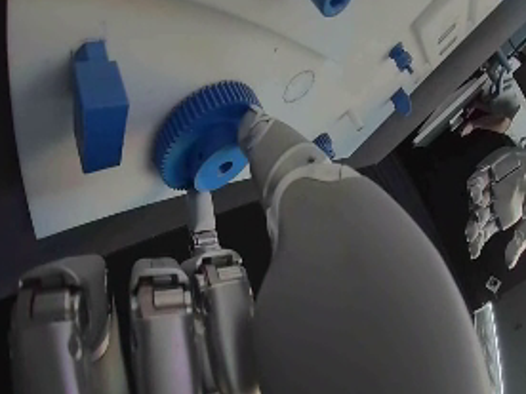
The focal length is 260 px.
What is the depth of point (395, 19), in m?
0.140
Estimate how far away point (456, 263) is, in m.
2.194
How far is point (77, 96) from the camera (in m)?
0.052
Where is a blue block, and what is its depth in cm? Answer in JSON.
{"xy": [100, 107], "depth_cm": 5.1}
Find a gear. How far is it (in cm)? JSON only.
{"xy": [202, 132], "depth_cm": 11.1}
